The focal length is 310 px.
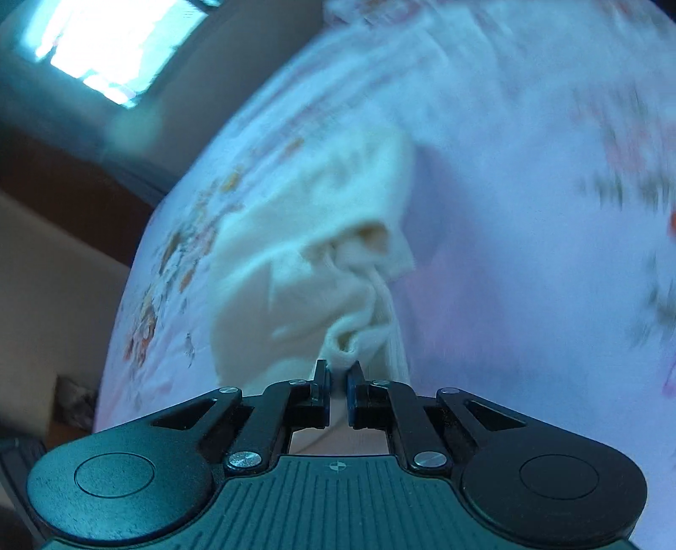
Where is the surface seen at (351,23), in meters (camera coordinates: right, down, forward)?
(0.033, -0.702, 0.601)

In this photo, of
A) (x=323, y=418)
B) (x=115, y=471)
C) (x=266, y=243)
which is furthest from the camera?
(x=266, y=243)

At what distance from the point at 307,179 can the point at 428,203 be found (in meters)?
0.087

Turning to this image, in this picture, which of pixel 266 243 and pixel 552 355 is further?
pixel 266 243

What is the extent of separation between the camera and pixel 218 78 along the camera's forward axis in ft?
4.509

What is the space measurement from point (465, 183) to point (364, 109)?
0.199 m

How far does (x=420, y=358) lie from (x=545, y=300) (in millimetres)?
75

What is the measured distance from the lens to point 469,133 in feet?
0.693

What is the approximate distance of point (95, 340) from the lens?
1.961 m

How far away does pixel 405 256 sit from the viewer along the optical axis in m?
0.181

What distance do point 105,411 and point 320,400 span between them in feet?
3.053

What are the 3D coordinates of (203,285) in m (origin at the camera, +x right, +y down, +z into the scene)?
(-0.196, -0.010, 0.429)

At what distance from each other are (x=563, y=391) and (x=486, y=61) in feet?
0.985

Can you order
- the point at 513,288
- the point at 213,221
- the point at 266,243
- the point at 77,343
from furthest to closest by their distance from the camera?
the point at 77,343 > the point at 213,221 > the point at 266,243 > the point at 513,288

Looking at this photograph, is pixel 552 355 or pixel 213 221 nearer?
pixel 552 355

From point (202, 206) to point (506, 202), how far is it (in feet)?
2.081

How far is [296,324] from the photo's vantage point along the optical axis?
0.554 ft

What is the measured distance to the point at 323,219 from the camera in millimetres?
189

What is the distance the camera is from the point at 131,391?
0.531 meters

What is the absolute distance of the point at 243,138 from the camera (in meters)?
0.662

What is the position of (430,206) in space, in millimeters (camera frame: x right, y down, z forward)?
(64, -59, 206)

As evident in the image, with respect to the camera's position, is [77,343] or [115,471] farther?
[77,343]

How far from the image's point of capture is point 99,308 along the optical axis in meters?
2.093
